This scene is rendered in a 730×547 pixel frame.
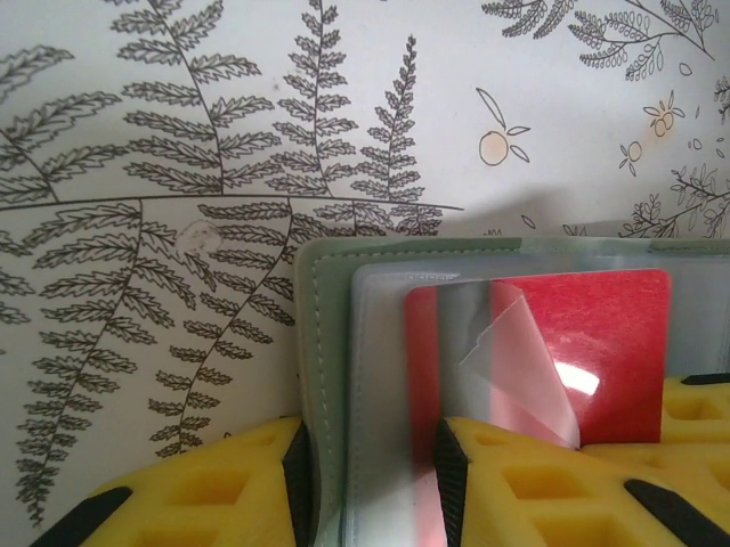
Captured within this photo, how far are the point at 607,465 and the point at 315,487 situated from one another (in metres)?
0.06

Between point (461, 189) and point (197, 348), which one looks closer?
point (197, 348)

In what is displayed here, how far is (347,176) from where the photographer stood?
88 mm

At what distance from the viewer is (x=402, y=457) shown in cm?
9.3

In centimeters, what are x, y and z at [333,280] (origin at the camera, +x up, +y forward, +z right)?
(-0.1, 8.8, -0.7)

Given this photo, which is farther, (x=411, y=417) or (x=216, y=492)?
(x=411, y=417)

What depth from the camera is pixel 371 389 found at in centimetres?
9.0

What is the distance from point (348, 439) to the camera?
0.299 feet

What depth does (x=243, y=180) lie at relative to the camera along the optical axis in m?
0.08

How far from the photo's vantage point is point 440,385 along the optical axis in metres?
0.09

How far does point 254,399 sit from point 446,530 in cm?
4.9

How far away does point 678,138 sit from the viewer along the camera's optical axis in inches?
5.26

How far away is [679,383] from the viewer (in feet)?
0.36

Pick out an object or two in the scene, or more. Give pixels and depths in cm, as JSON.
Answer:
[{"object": "red card", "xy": [593, 343], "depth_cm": 9.1}, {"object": "card holder", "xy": [325, 343], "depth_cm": 8.8}]

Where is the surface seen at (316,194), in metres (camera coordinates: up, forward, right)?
(0.015, 0.086, -0.010)

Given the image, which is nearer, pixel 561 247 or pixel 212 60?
pixel 212 60

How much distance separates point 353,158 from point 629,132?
0.280ft
